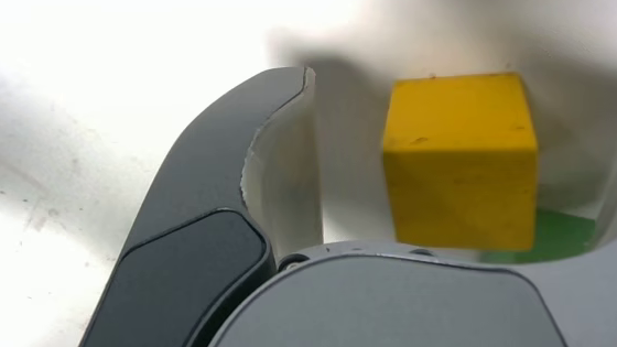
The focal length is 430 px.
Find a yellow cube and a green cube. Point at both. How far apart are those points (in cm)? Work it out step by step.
Yellow cube: pixel (462, 161), depth ≈ 11.7 cm
Green cube: pixel (550, 232), depth ≈ 16.0 cm
Offset across the image ≈ 5.8 cm
Depth offset = 16.0 - 11.7 = 4.3 cm
Straight-line distance = sqrt(offset across the image^2 + depth offset^2) = sqrt(5.8^2 + 4.3^2) = 7.2 cm
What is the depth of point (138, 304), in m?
0.062
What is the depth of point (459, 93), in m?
0.137
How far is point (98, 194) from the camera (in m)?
0.239
